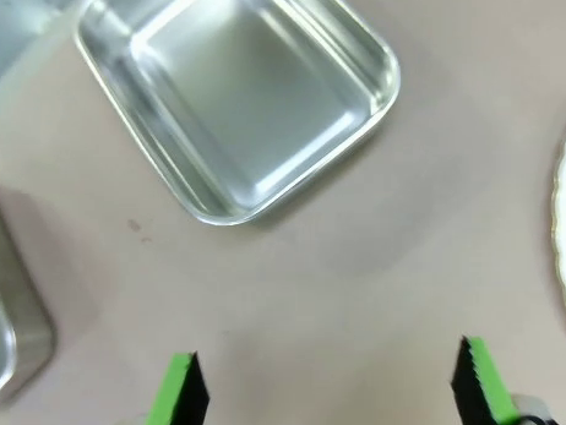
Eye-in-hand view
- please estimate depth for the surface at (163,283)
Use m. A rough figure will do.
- 0.27 metres
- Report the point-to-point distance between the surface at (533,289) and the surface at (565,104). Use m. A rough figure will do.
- 0.12 metres
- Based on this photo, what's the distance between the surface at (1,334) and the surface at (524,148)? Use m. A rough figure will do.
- 0.39 metres
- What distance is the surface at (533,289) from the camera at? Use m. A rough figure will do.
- 0.23 metres
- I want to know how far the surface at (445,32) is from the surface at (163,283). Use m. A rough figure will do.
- 0.24 metres
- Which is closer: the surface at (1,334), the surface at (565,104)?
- the surface at (565,104)
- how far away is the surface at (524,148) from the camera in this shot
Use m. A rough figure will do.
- 0.24 metres
